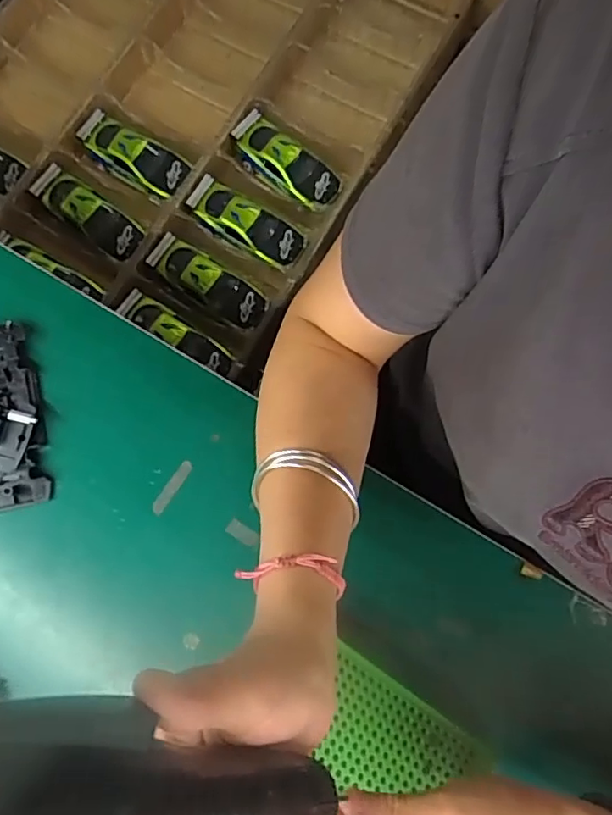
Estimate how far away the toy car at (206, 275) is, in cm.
59.2
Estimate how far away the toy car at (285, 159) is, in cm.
61.6
